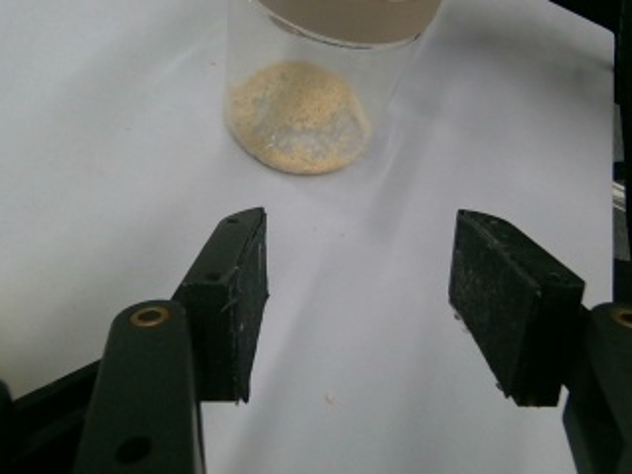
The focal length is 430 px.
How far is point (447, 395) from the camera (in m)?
0.18
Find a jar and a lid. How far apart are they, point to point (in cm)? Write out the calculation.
Jar: pixel (318, 52), depth ≈ 14.8 cm
Lid: pixel (366, 22), depth ≈ 14.2 cm
Difference in the image plane ≈ 1.7 cm
Depth difference = 14.8 - 14.2 = 0.6 cm
Distance = sqrt(difference in the image plane^2 + depth difference^2) = sqrt(1.7^2 + 0.6^2) = 1.8 cm
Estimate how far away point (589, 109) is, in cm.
29.0
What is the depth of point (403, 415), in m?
0.17
